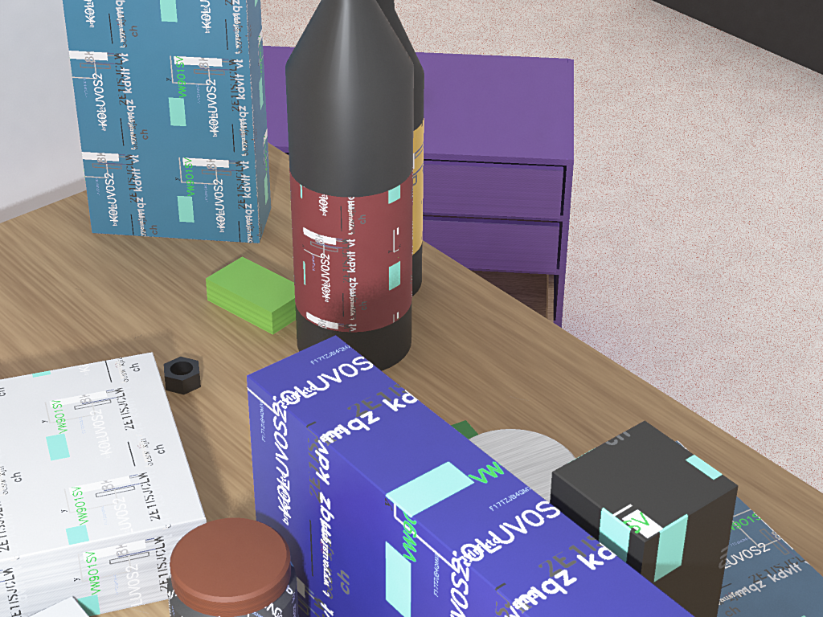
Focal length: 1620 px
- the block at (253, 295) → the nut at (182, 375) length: 10.3 centimeters.
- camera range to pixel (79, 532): 97.9 centimeters.
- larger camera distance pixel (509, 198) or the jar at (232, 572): Pixel (509, 198).
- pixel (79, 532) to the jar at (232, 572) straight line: 14.7 centimeters.
